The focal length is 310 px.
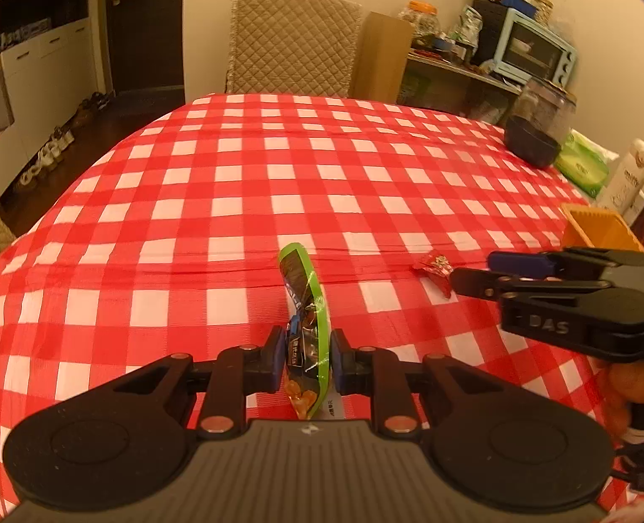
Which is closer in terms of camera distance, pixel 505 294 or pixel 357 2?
pixel 505 294

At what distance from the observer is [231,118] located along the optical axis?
392 mm

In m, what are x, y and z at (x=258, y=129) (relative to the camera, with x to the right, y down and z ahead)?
(-0.080, -0.169, 0.371)

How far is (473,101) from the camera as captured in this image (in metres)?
1.182

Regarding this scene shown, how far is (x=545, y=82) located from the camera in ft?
1.279

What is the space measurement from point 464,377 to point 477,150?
0.474 metres

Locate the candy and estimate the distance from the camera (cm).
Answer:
(437, 268), 23.7 cm

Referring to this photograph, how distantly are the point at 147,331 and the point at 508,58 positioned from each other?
4.479ft

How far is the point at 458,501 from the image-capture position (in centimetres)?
3.7

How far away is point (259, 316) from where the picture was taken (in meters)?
0.203

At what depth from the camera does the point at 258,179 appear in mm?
302

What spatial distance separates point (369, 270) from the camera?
0.799 ft

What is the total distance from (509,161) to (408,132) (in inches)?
7.73

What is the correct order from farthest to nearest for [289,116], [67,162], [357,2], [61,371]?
[67,162], [357,2], [289,116], [61,371]

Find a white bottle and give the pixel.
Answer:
(629, 177)

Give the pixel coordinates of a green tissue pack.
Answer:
(582,161)

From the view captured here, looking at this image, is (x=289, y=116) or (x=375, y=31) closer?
(x=289, y=116)

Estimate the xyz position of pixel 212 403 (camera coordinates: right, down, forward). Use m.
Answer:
(-0.026, 0.034, 0.067)

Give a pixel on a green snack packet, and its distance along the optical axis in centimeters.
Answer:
(307, 312), 13.4 centimeters

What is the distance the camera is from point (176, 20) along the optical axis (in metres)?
1.817

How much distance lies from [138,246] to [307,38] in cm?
95.7
